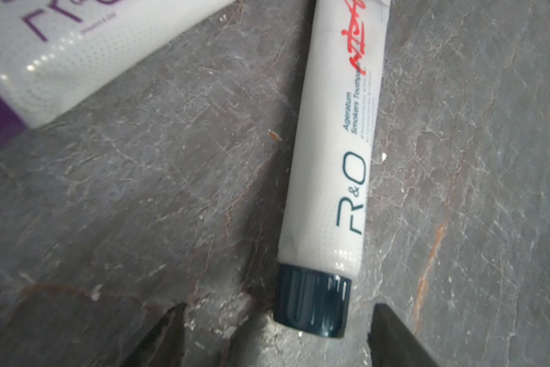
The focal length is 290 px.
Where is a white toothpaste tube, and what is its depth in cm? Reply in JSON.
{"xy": [322, 243], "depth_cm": 11.0}
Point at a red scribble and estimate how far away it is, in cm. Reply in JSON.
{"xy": [354, 32], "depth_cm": 14.1}
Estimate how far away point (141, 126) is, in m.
0.107
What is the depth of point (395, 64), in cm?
17.3
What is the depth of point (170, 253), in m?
0.105
